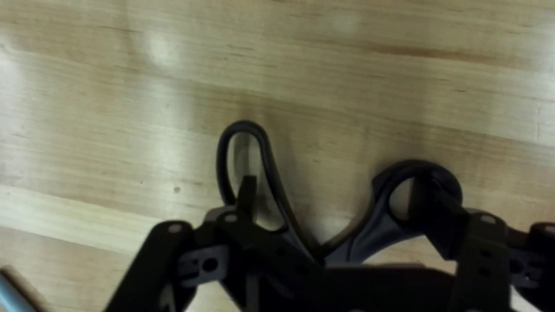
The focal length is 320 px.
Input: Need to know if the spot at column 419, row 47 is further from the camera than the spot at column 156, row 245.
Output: Yes
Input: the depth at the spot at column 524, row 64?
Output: Roughly 5.8 inches
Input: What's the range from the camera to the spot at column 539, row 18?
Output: Roughly 5.7 inches
